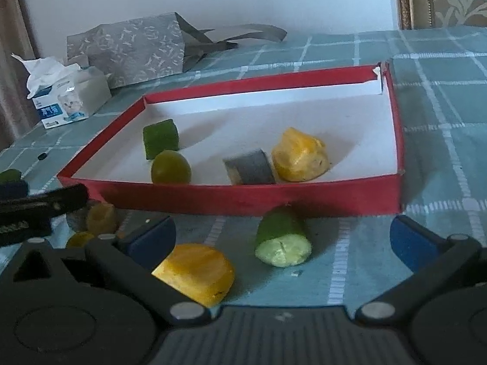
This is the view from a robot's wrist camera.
Width of the green fruit at pixel (283, 244) please. No need to be exact.
0.03m

How far does the camera sit from the green fruit at pixel (283, 244)? No need to be exact.
0.18m

Calculate the distance from the green fruit at pixel (283, 244) to the tissue box at pixel (70, 100). No need to be exact.
0.50m

